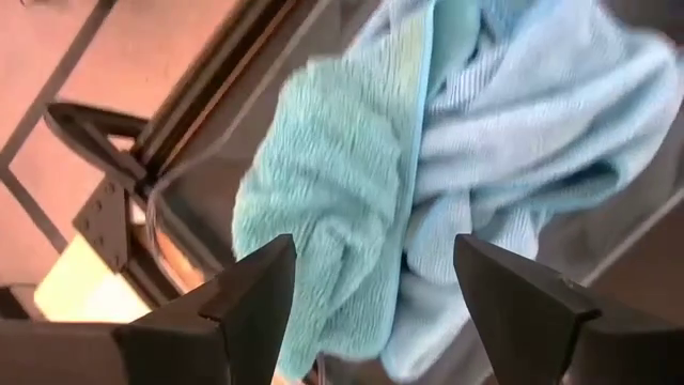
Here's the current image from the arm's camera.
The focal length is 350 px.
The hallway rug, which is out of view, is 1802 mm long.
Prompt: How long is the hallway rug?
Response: 1802 mm

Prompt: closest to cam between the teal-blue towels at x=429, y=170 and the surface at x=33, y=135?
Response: teal-blue towels at x=429, y=170

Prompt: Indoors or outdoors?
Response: Indoors

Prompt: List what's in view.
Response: Teal towel, light blue towels, black gripper fingers, dark frame, pinkish tiles

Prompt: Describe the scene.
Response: Two black gripper fingers reach in from the bottom of the view toward rumpled teal and light blue towels lying on a dark grey surface. To the left are a dark frame with metal fittings and a pinkish tiled area with dark lines. The image is slightly blurry.

